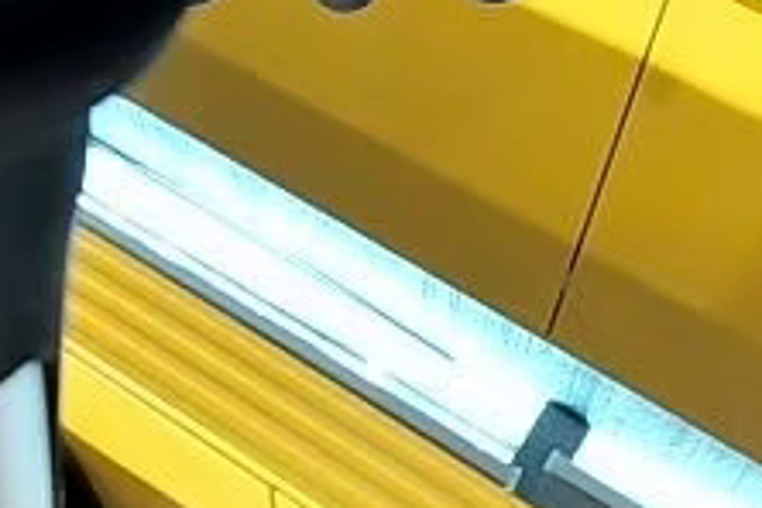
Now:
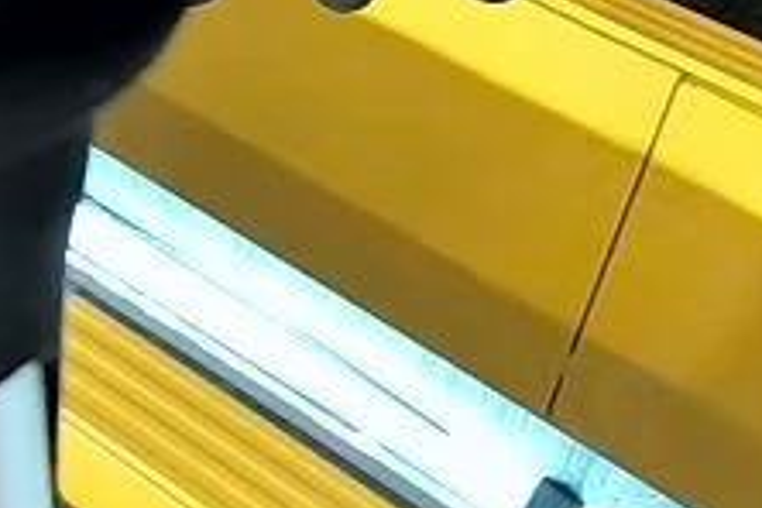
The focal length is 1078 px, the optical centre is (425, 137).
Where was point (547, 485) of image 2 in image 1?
[552, 408]
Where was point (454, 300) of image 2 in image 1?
[450, 218]
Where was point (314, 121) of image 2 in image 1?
[301, 38]
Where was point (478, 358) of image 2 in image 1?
[476, 277]
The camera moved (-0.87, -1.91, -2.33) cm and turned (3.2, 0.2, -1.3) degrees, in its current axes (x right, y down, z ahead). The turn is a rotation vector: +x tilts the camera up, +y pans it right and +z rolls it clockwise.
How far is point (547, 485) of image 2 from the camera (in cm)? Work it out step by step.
Match in image 1: (552, 408)
Lens distortion: small
Without the rotation = (552, 408) rotated by (-3.2, -0.2, 1.3) degrees = (543, 476)
Parallax in y = 476 - 485 = -9 px, too small to triangulate
Depth: about 102.2 cm
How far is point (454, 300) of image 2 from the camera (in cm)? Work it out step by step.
Match in image 1: (450, 218)
Lens distortion: small
Without the rotation = (450, 218) rotated by (-3.2, -0.2, 1.3) degrees = (444, 279)
Parallax in y = 279 - 300 = -21 px
Pixels from centre = 279 - 137 = 142 px
Depth = (focal length * move down - pixels from centre * move ahead) / parallax = (1078 * (-1.91) - 142 * (-2.33)) / (-21) = (-2058.98 - (-330.86)) / (-21) = -1728.12 / (-21) = 82.3 cm
